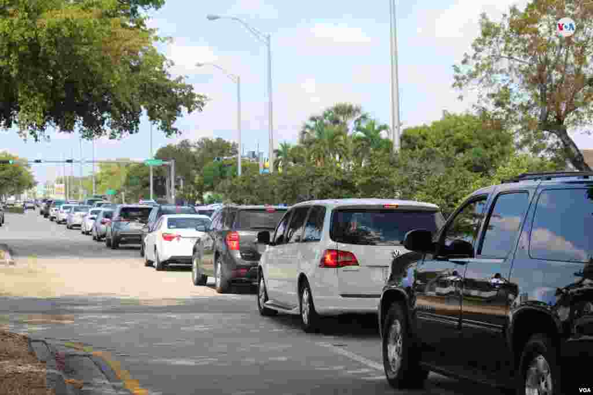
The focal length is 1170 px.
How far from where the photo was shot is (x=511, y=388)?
8352 millimetres

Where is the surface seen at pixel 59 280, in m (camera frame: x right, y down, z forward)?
(-5.27, 1.84, 26.08)

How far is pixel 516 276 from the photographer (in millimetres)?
8234

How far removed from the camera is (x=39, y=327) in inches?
633

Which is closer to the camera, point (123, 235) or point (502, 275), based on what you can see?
point (502, 275)

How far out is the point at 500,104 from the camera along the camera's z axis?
45.8m

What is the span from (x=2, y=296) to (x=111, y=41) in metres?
17.0

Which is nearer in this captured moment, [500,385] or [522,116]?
[500,385]

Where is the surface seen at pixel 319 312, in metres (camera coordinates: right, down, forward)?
(0.29, 1.46, 14.95)

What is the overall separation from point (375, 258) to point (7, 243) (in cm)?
3624

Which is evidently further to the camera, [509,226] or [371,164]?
[371,164]

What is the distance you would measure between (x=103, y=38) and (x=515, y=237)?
27600 mm

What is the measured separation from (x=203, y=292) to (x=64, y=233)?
43.4 metres

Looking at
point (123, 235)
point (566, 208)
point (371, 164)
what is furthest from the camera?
point (123, 235)

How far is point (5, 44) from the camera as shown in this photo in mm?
32031

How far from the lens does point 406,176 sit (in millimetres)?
30000

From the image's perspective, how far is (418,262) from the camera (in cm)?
1032

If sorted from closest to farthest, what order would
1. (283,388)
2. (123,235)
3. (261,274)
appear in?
(283,388) → (261,274) → (123,235)

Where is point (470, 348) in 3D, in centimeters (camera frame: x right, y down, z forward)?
(134, 116, 902)

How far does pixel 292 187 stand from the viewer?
43.8 m

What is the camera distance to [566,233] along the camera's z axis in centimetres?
778

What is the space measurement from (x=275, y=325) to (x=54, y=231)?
174 feet

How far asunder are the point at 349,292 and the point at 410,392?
4201 mm
